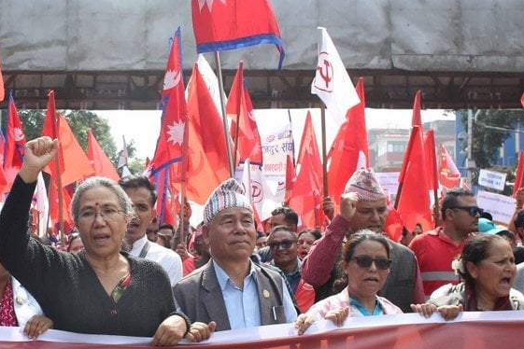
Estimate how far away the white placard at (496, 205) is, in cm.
713.3
